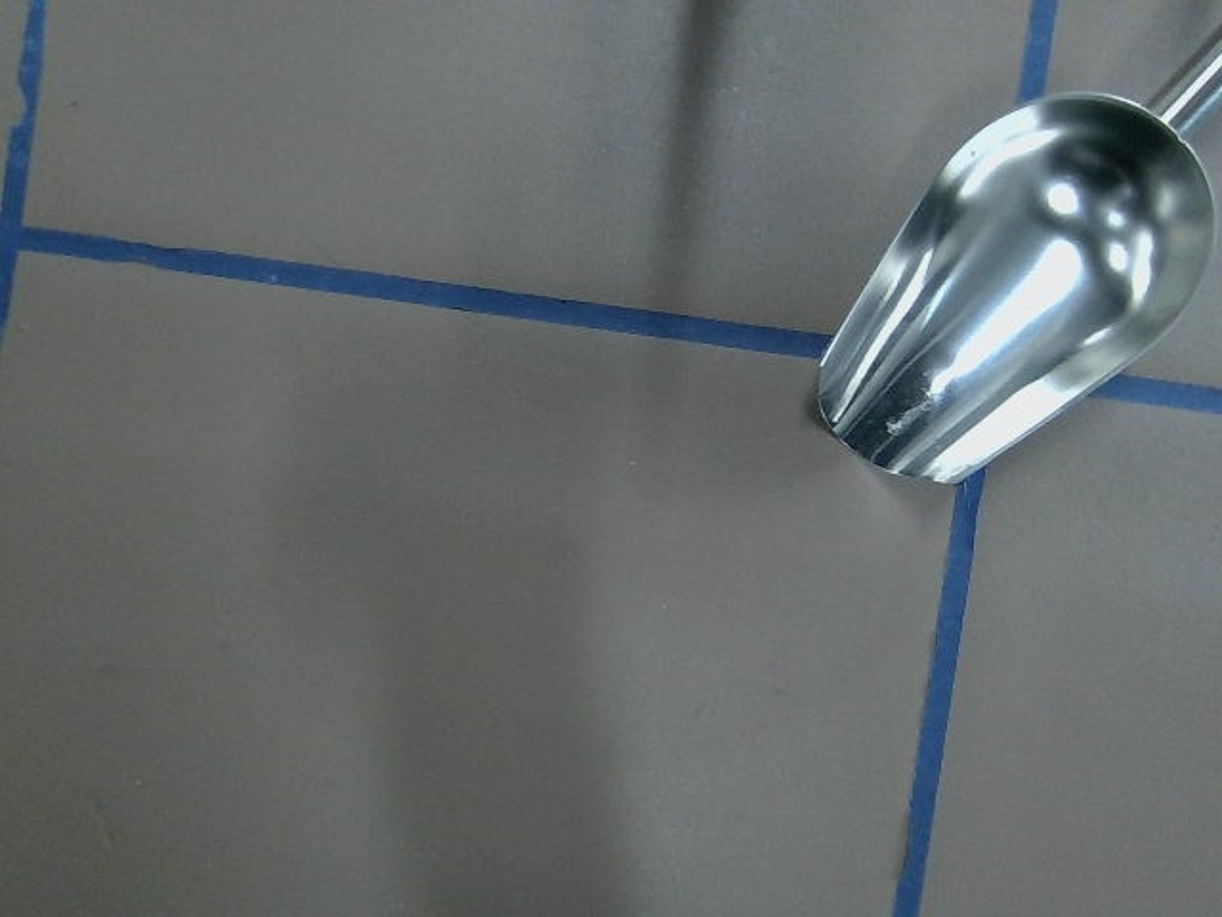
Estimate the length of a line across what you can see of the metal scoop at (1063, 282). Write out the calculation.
Physical size ≈ 9.7 cm
Endpoints: (964, 145), (1125, 366)
Apparent size = sqrt((1125 - 964)^2 + (366 - 145)^2) = 273 px
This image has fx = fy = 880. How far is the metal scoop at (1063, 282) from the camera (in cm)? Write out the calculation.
Distance from the camera = focal length * physical size / apparent size = 880 * 9.7 / 273 = 31.3 cm
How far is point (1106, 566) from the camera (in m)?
0.35
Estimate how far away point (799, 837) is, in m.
0.35
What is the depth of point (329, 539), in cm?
35.9
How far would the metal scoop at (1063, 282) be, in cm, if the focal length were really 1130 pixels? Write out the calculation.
Distance from the camera = focal length * physical size / apparent size = 1130 * 9.7 / 273 = 40.2 cm
